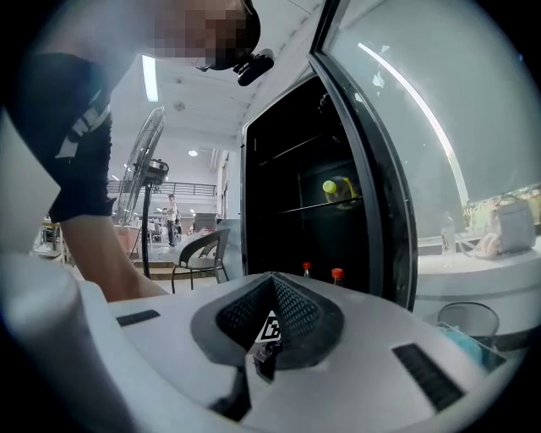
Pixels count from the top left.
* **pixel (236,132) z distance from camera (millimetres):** 2923
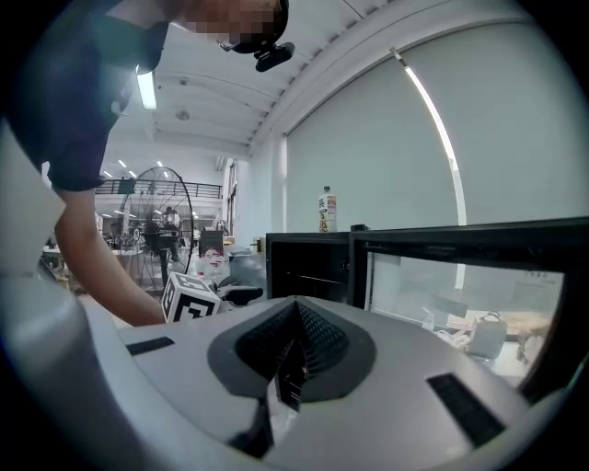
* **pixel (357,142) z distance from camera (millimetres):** 1030
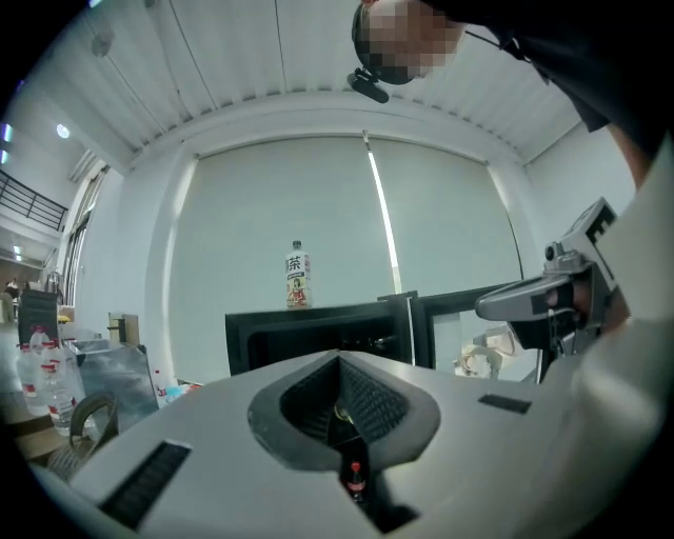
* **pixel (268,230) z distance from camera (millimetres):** 1108
